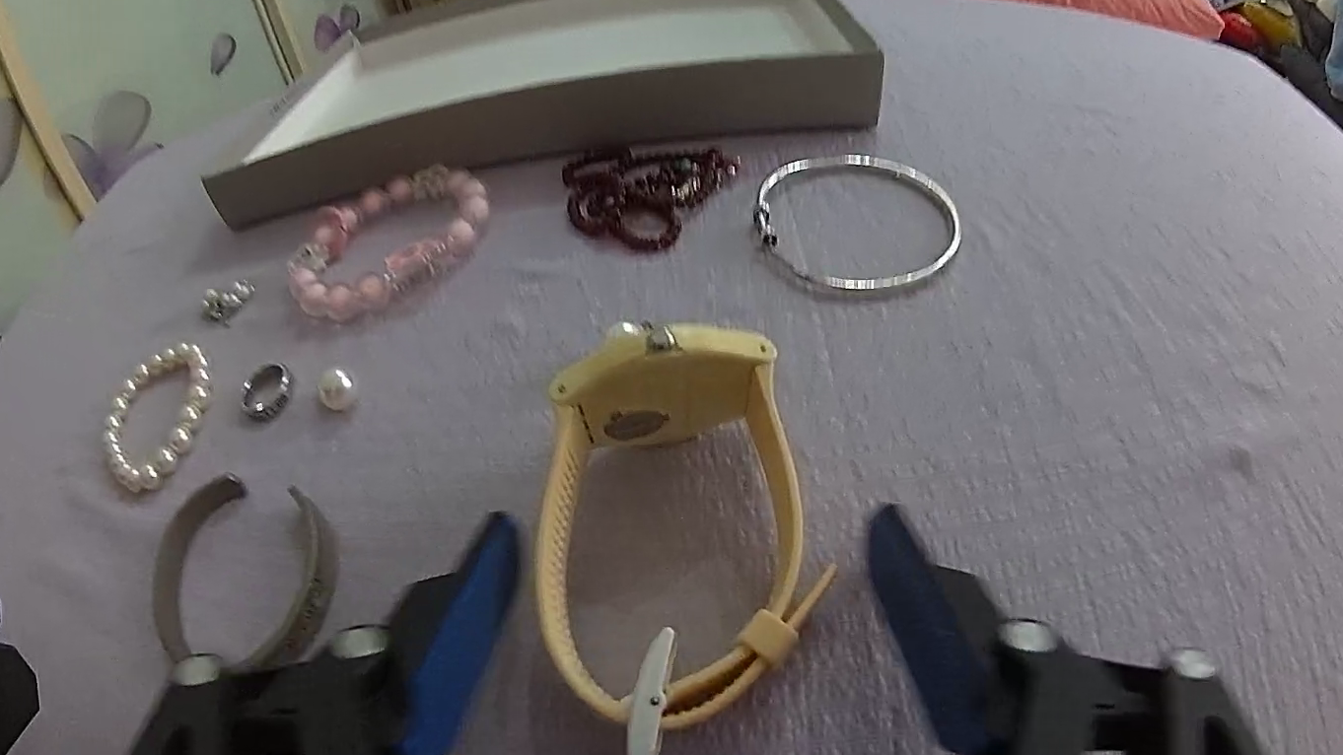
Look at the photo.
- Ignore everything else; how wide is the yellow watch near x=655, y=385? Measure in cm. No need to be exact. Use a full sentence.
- The real width of the yellow watch near x=655, y=385 is roughly 5cm.
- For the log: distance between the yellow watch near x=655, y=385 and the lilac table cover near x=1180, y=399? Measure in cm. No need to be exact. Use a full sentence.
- distance from the yellow watch near x=655, y=385 to the lilac table cover near x=1180, y=399 is roughly 15cm
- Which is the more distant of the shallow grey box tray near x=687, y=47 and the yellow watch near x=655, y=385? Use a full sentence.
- Checking the shallow grey box tray near x=687, y=47 against the yellow watch near x=655, y=385, the farther from the camera turns out to be the shallow grey box tray.
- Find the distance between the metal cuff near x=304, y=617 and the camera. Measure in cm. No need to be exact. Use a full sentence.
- From the lens, the metal cuff near x=304, y=617 is about 12cm away.
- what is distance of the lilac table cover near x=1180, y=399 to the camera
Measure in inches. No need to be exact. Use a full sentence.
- From the viewpoint of this photo, the lilac table cover near x=1180, y=399 is 5in away.
